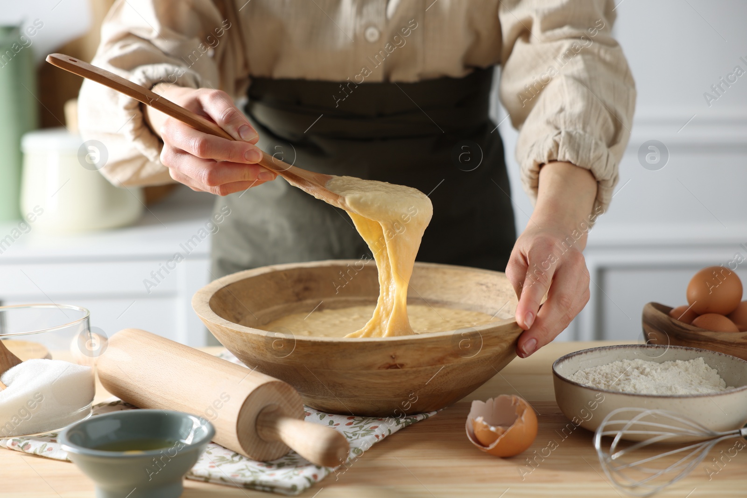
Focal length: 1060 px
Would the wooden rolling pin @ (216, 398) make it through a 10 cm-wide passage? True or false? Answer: True.
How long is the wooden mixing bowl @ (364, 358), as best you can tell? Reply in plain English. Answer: It's 27.7 cm long.
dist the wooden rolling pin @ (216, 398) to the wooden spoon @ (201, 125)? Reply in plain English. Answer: Close to 25.6 cm.
